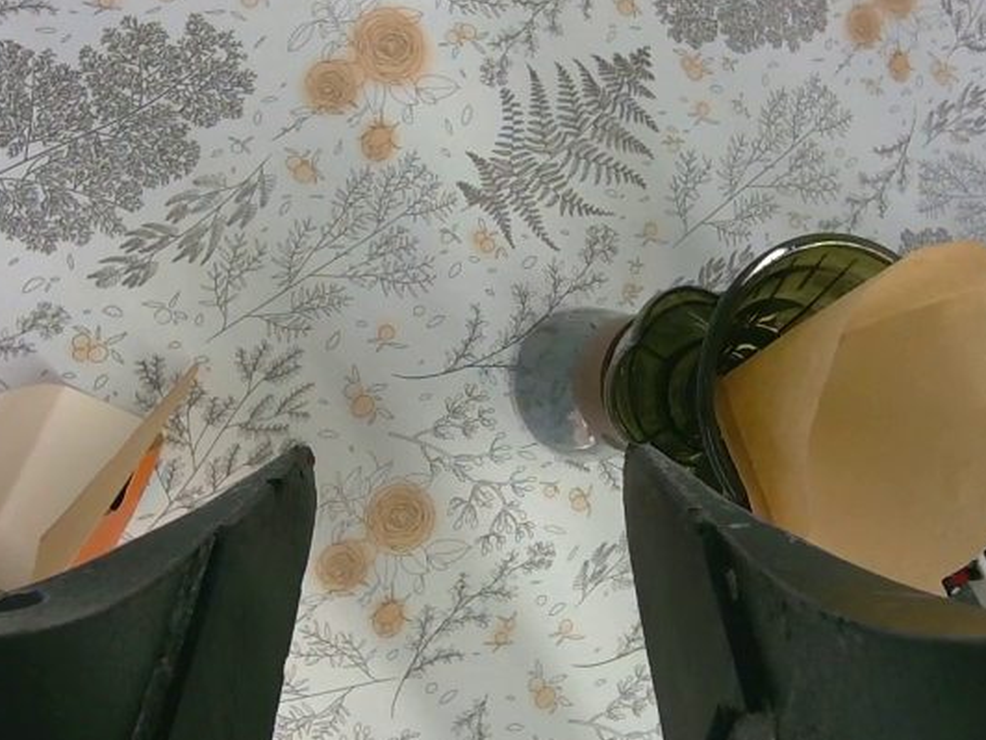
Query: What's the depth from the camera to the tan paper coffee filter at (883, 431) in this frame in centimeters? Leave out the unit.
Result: 21.9
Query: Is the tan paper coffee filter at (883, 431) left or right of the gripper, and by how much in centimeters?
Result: right 12.6
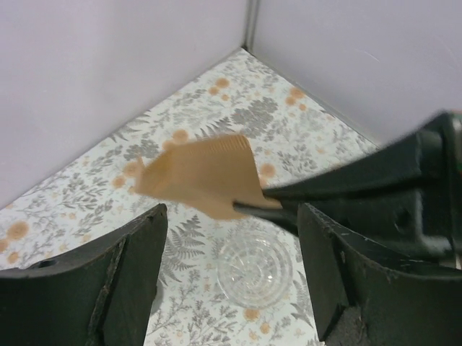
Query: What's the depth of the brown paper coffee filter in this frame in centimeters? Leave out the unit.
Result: 15.3
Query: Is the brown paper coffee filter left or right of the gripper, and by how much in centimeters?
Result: left 1.4
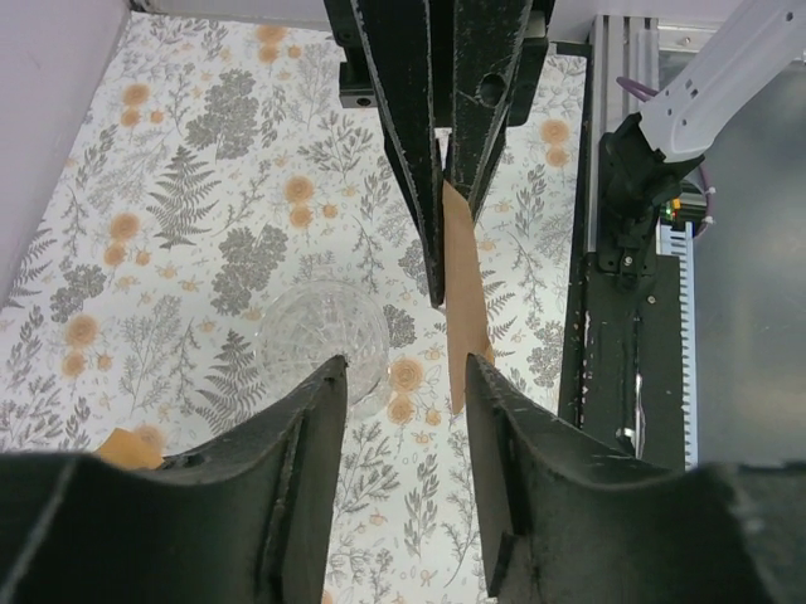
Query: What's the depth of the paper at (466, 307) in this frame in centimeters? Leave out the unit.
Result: 17.4
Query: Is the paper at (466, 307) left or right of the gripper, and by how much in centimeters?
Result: right 2.2
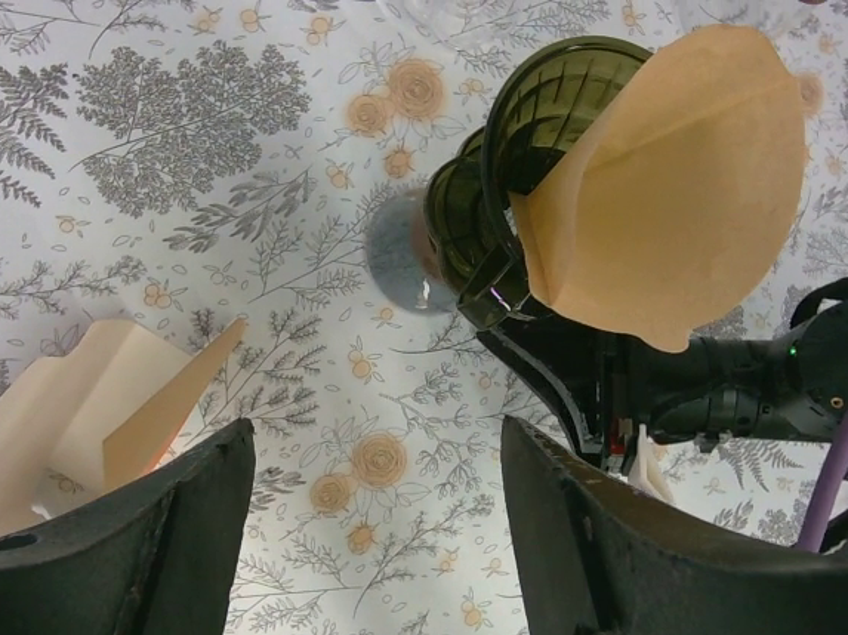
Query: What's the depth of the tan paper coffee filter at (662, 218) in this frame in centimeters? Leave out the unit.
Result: 18.3
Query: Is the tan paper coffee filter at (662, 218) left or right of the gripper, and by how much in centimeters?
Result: right 9.1
